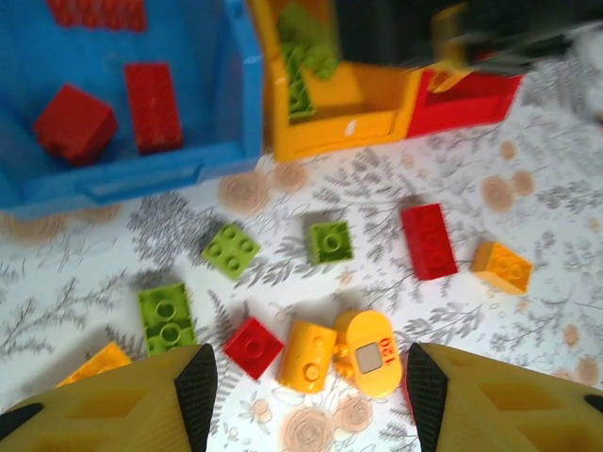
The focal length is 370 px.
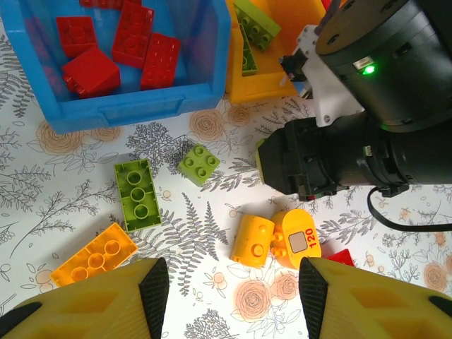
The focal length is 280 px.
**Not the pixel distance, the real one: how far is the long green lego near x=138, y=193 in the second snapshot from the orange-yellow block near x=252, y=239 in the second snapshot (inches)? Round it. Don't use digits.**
Five inches.

